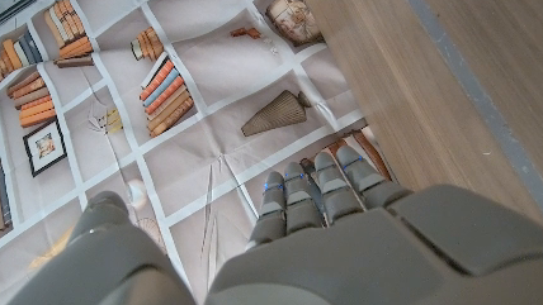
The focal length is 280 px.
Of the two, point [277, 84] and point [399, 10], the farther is point [277, 84].
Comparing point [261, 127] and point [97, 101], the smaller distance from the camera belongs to point [261, 127].
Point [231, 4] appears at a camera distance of 24.7 inches.
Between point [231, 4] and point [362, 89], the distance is 13.9 inches.
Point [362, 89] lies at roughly 18.2 inches from the camera.
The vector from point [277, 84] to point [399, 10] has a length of 11.5 inches.
